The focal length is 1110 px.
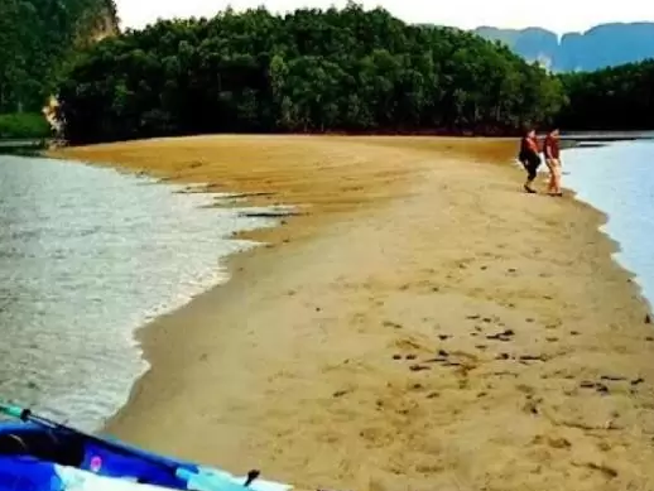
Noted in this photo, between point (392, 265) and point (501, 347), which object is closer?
point (501, 347)

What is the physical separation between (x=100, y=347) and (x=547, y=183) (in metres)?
25.0

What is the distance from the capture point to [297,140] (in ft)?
213

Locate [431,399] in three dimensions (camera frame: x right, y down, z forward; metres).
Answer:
(0.92, 1.36, 9.83)

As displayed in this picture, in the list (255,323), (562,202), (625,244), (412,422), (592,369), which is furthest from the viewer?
(562,202)

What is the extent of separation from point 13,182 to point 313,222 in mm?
24207

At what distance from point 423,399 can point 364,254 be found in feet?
28.0

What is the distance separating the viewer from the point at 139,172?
55.6 meters

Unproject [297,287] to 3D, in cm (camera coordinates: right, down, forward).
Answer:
(-42, 58, 1558)

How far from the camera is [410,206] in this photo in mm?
26310

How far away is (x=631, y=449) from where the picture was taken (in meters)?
8.26

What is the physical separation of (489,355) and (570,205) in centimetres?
1846

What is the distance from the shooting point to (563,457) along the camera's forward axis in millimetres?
8120

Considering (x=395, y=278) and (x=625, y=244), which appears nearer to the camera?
(x=395, y=278)

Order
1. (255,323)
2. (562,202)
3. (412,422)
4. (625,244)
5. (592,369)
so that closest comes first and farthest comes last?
(412,422), (592,369), (255,323), (625,244), (562,202)

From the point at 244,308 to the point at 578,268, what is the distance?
5824mm

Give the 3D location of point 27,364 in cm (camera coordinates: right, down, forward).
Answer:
(-340, 134, 1264)

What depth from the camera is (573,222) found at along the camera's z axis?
2446cm

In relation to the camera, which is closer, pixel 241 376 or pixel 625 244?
pixel 241 376

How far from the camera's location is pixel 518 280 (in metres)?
15.8

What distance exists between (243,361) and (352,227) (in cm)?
1160

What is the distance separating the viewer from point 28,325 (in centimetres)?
1499

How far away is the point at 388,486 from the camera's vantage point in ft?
25.5
